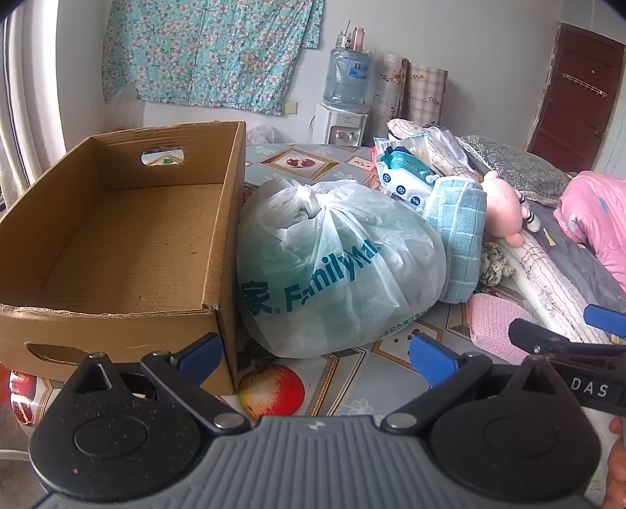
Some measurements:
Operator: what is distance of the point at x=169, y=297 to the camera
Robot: 28.6 cm.
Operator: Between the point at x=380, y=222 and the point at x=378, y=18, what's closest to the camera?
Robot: The point at x=380, y=222.
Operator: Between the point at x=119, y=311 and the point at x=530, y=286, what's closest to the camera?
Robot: The point at x=119, y=311.
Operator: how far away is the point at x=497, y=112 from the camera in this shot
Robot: 205.2 cm.
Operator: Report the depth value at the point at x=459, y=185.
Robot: 32.0 cm.
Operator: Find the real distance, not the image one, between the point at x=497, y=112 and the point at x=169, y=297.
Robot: 290.3 cm.
